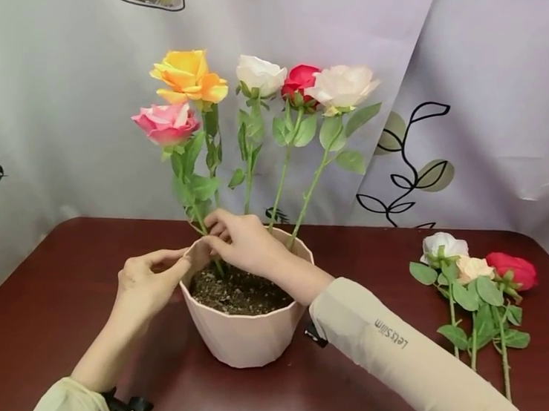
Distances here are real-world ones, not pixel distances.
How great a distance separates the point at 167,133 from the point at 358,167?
25.5cm

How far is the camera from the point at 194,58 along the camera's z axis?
380 mm

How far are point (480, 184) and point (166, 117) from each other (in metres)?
0.58

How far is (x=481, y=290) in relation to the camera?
22.14 inches

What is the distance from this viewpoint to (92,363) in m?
0.32

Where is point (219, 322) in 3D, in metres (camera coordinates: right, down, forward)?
(-0.059, 0.139, 0.375)

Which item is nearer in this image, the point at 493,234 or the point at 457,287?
the point at 457,287

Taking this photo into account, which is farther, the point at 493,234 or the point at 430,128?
the point at 493,234

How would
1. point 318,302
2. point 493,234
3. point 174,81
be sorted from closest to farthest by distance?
point 318,302 < point 174,81 < point 493,234

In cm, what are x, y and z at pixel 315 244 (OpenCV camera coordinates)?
(8.5, 9.0, 72.2)

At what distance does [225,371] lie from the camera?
18.45 inches

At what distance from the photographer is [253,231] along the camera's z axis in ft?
1.34

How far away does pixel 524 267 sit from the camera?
0.58m

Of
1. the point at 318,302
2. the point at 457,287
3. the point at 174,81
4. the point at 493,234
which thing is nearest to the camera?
the point at 318,302

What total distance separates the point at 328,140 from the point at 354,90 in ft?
0.25

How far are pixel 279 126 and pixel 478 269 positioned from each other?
427mm

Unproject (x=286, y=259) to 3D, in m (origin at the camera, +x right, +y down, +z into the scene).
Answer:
(0.014, 0.068, 0.395)

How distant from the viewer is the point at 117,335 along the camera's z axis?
336mm

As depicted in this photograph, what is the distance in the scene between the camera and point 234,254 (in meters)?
0.41

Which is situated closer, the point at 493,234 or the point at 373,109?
the point at 373,109

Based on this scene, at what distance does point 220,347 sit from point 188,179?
0.23 m

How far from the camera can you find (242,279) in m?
0.48

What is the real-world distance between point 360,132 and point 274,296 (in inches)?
12.52
